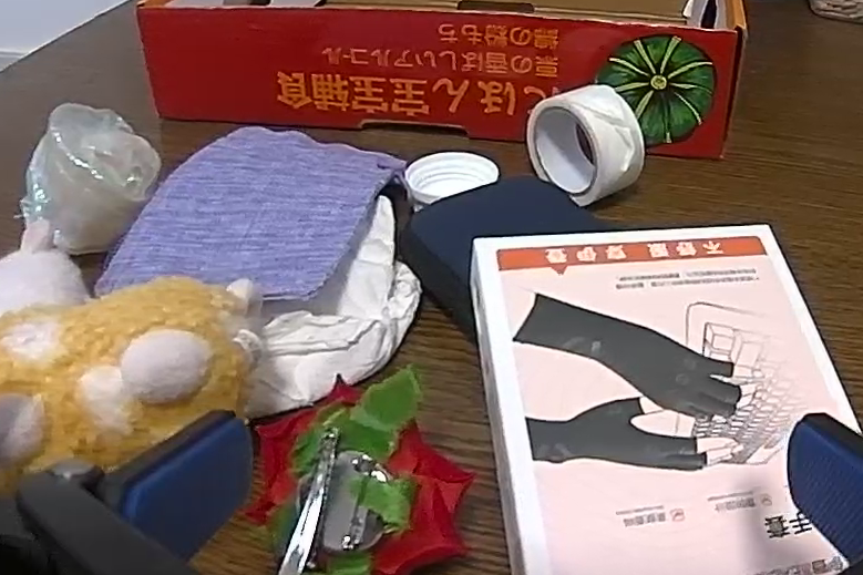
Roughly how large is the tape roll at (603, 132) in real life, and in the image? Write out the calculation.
Physical size ≈ 4.7 cm
Opposite edges: (568, 92), (603, 197)
Apparent size = √((603 − 568)² + (197 − 92)²) = 111 px
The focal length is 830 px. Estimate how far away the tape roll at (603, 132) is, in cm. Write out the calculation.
Depth = focal length × physical size ÷ apparent size = 830 × 4.7 ÷ 111 = 35.1 cm
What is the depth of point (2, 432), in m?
0.18
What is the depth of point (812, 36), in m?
0.59
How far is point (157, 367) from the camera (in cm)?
20.0
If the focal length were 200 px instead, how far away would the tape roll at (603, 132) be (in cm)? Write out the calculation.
Depth = focal length × physical size ÷ apparent size = 200 × 4.7 ÷ 111 = 8.5 cm
